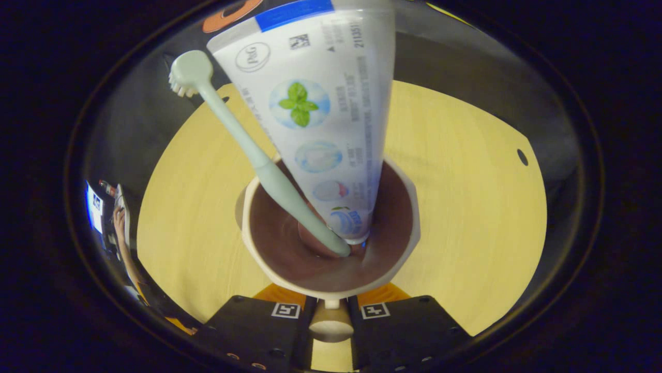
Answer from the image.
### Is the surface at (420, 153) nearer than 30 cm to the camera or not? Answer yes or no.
yes

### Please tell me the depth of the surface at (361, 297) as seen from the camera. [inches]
about 3 in

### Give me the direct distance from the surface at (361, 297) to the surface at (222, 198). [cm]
about 22 cm

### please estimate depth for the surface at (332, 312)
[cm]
about 6 cm

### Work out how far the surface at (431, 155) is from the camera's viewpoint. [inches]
about 7 in

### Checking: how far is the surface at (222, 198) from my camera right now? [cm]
about 20 cm

